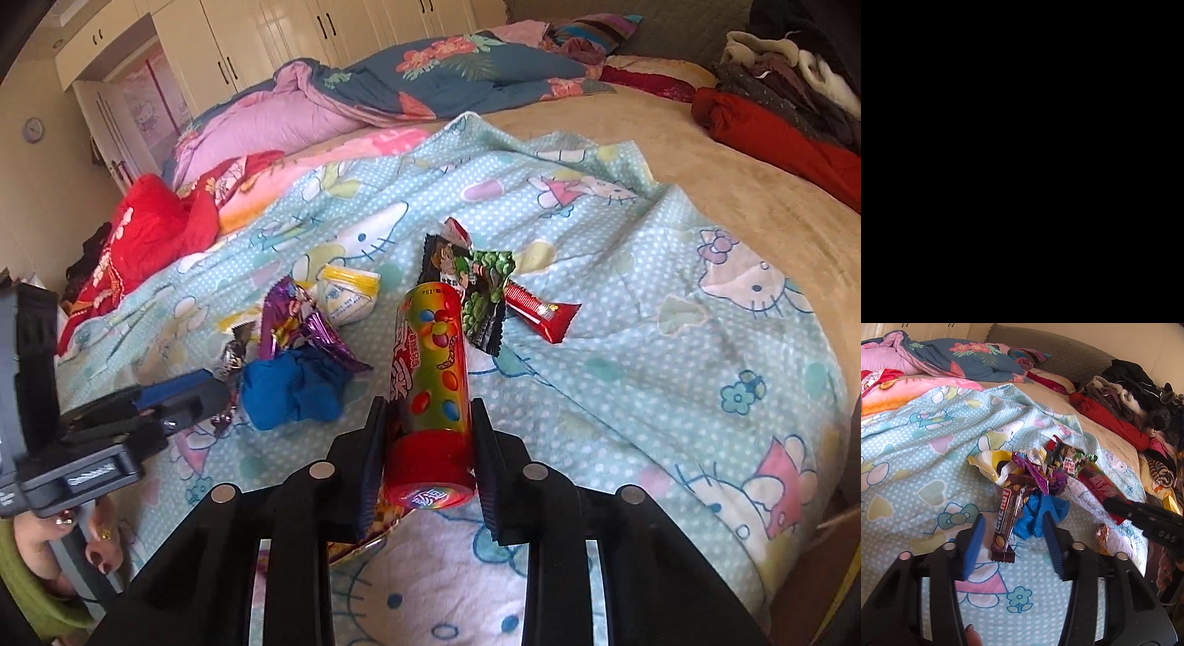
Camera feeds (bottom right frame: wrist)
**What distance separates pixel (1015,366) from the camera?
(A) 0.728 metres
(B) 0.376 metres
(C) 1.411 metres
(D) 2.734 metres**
A

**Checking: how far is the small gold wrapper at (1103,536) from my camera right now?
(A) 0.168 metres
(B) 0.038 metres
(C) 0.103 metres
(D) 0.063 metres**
A

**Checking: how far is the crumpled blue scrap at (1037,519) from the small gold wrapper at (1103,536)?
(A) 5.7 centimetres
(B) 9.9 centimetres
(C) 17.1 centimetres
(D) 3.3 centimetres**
B

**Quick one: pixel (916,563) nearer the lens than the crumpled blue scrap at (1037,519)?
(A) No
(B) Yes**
B

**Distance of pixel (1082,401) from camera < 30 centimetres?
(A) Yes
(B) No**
B

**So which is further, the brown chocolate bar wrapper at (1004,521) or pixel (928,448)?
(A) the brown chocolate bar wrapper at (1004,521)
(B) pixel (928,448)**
B

